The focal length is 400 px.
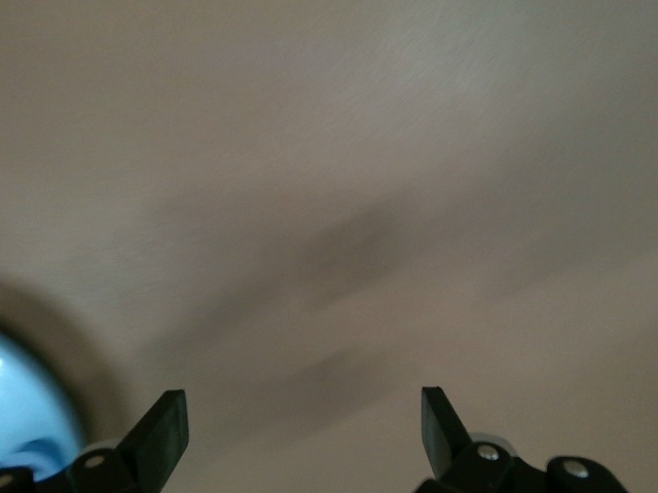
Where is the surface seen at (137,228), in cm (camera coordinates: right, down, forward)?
(-10.4, -1.1, 21.3)

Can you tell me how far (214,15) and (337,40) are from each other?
0.061 metres

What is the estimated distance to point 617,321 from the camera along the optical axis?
8.85 inches

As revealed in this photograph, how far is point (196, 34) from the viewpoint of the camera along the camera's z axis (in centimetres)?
19.2

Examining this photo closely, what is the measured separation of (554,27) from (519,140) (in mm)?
54

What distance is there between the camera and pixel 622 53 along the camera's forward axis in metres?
0.194

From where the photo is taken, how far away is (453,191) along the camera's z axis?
20.9 centimetres

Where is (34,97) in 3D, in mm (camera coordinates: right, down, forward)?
(-150, -76, 199)

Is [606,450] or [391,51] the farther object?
[606,450]

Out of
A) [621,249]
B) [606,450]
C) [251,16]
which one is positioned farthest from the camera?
[606,450]

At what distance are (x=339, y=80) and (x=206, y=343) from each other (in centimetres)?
16.1

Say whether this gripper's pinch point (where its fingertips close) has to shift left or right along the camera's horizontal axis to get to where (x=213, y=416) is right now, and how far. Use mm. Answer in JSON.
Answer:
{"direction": "left", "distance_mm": 60}

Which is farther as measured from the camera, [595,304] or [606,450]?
[606,450]

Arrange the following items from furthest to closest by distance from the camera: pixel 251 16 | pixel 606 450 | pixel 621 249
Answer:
1. pixel 606 450
2. pixel 621 249
3. pixel 251 16

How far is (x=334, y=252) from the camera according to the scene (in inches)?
8.51

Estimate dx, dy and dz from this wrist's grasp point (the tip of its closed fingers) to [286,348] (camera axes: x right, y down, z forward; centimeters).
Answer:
(-1.5, -0.2, 6.5)

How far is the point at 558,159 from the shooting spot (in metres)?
0.205

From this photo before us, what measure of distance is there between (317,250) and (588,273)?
0.151 metres

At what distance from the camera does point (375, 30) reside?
7.54 inches

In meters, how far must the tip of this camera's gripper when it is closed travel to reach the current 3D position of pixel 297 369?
0.070

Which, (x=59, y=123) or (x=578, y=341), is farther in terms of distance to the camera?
(x=578, y=341)

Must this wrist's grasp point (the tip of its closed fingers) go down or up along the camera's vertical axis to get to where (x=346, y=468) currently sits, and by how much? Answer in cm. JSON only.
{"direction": "down", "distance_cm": 7.9}

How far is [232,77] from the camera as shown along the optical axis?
196 millimetres

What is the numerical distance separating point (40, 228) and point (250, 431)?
166 mm

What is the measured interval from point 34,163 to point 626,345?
0.342 meters

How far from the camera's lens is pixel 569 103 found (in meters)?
0.199

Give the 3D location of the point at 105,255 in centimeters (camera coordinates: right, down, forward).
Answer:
(-12.4, 0.4, 21.7)
